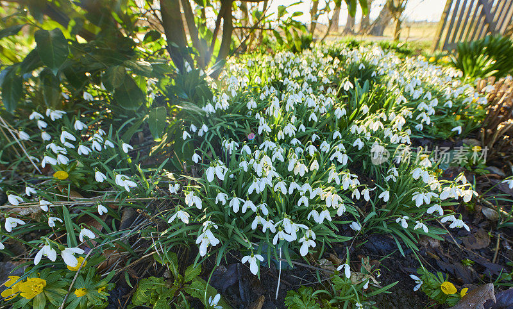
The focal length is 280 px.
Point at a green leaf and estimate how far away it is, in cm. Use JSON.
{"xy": [52, 48], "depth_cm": 67.2}
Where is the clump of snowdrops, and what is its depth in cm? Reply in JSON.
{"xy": [317, 154], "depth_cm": 84.6}
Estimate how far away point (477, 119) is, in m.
1.21
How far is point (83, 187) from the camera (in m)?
0.86
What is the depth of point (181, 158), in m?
0.87
